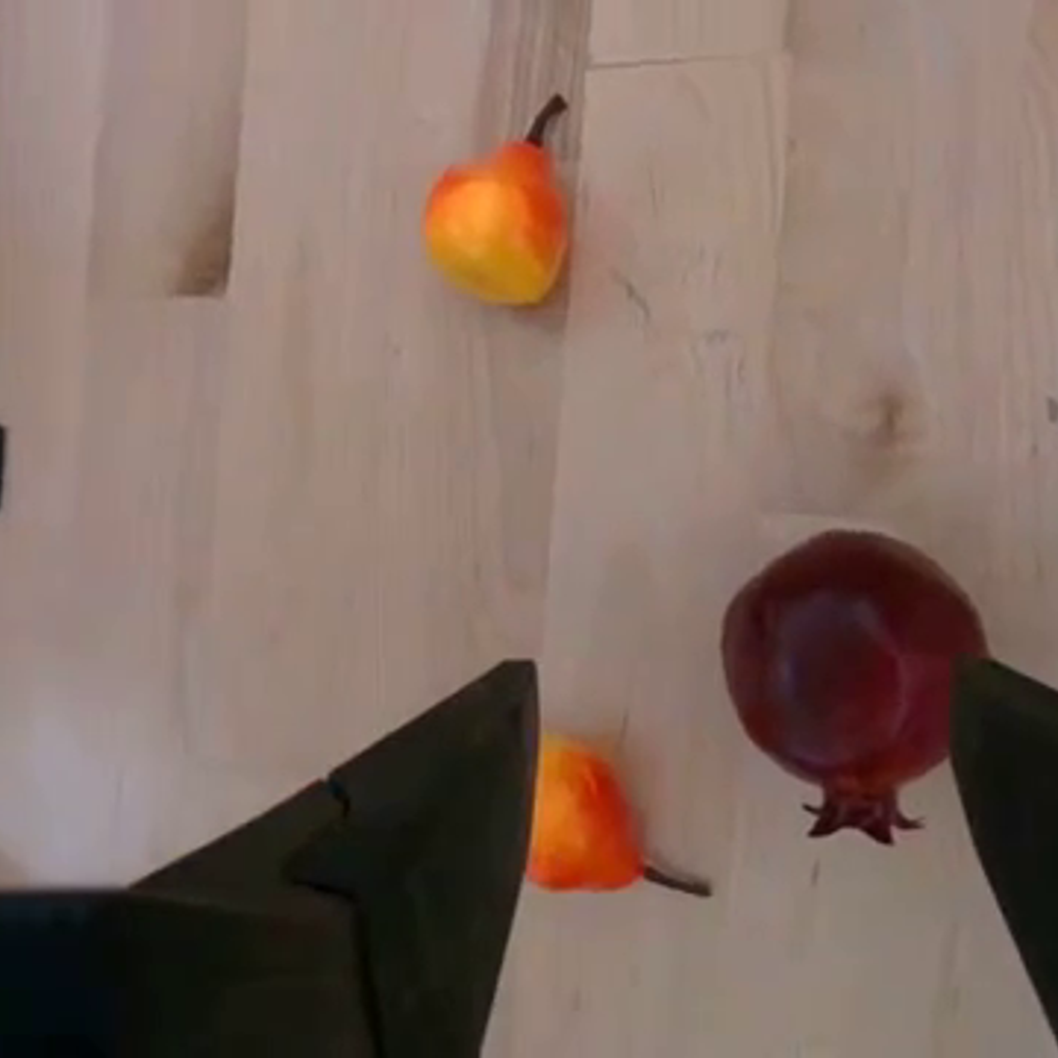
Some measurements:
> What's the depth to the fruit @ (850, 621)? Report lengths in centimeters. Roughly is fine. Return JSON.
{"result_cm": 16}
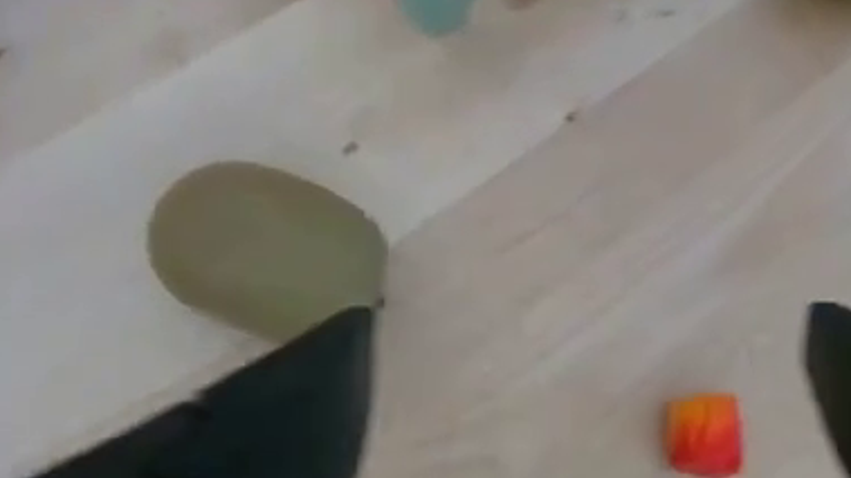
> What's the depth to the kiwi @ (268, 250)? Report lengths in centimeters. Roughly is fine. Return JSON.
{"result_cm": 20}
